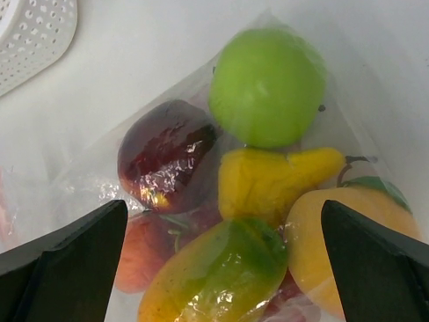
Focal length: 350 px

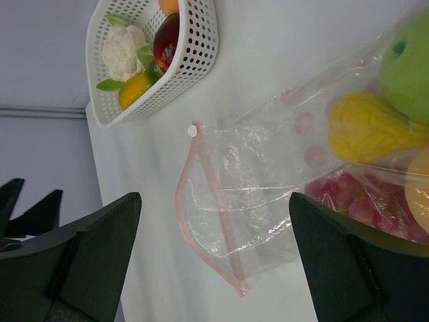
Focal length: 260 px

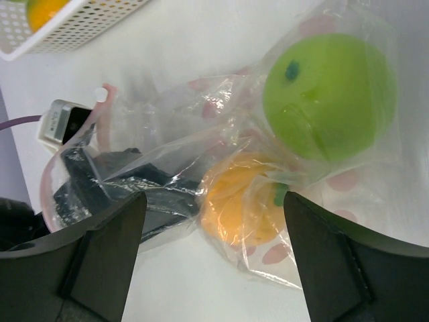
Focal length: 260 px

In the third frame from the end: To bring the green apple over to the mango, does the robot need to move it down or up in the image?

down

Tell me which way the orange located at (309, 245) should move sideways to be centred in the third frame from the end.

left

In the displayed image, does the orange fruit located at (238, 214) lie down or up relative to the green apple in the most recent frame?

down

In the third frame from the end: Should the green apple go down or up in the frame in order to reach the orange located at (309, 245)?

down

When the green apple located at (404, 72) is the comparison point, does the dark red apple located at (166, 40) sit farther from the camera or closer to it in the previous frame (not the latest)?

farther

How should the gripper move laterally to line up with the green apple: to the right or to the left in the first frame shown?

right

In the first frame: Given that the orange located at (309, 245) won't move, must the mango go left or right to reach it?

right

